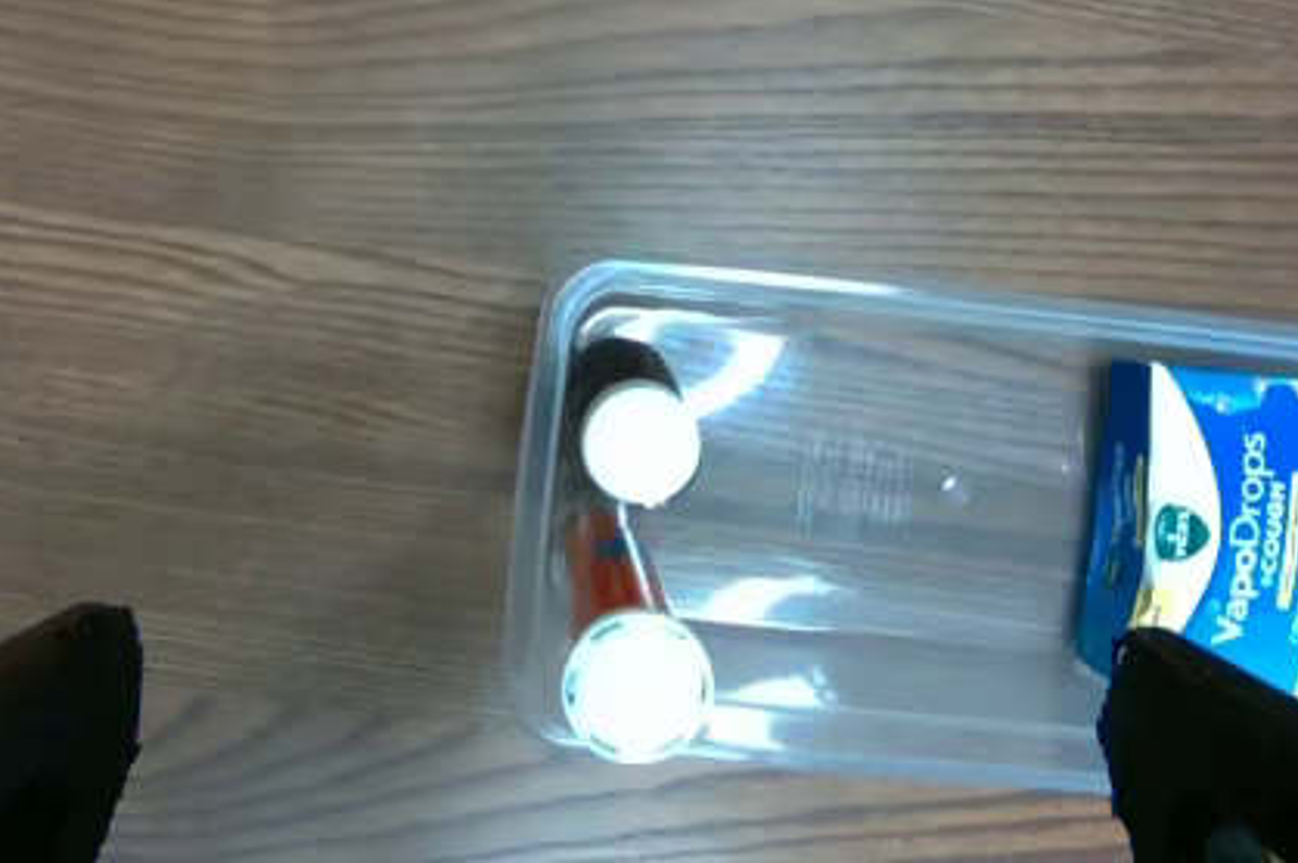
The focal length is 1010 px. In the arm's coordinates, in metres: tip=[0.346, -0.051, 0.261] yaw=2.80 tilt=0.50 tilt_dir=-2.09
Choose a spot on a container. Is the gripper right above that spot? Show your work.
Container: at (867, 417)
Where the gripper would land: (545, 425)
Gap right in the picture: about 0.119 m
Gap up in the picture: about 0.004 m
Picture right, in the arm's axes = (cos(yaw), sin(yaw)) = (cos(2.80), sin(2.80)) = (-0.942, 0.335)
Picture up, in the arm's axes = (-sin(yaw), cos(yaw)) = (-0.335, -0.942)
Move = gap right * picture right + gap up * picture up = 0.119 * (-0.942, 0.335) + 0.004 * (-0.335, -0.942) = (-0.113, 0.036) m
Goal = tip + move = (0.346, -0.051) + (-0.113, 0.036) = (0.233, -0.015) m
Distance to move = sqrt((-0.113)^2 + 0.036^2) = 0.119 m
Lined up (within 0.02 m)? 0.119 >= 0.02, so no
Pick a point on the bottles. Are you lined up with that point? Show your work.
Bottles: at (638, 675)
Where the gripper would land: (545, 425)
Gap right in the picture: about 0.012 m
Gap up in the picture: about -0.029 m
Picture right, in the arm's axes = (cos(yaw), sin(yaw)) = (cos(2.80), sin(2.80)) = (-0.942, 0.335)
Picture up, in the arm's axes = (-sin(yaw), cos(yaw)) = (-0.335, -0.942)
Move = gap right * picture right + gap up * picture up = 0.012 * (-0.942, 0.335) + (-0.029) * (-0.335, -0.942) = (-0.002, 0.031) m
Goal = tip + move = (0.346, -0.051) + (-0.002, 0.031) = (0.344, -0.020) m
Distance to move = sqrt((-0.002)^2 + 0.031^2) = 0.031 m
Lined up (within 0.02 m)? 0.031 >= 0.02, so no
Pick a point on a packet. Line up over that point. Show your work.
Packet: at (1231, 519)
Where the gripper would land: (545, 425)
Gap right in the picture: about 0.226 m
Gap up in the picture: about -0.027 m
Picture right, in the arm's axes = (cos(yaw), sin(yaw)) = (cos(2.80), sin(2.80)) = (-0.942, 0.335)
Picture up, in the arm's axes = (-sin(yaw), cos(yaw)) = (-0.335, -0.942)
Move = gap right * picture right + gap up * picture up = 0.226 * (-0.942, 0.335) + (-0.027) * (-0.335, -0.942) = (-0.204, 0.101) m
Goal = tip + move = (0.346, -0.051) + (-0.204, 0.101) = (0.142, 0.050) m
Distance to move = sqrt((-0.204)^2 + 0.101^2) = 0.228 m
Lined up before the move (within 0.02 m)? 0.228 >= 0.02, so no
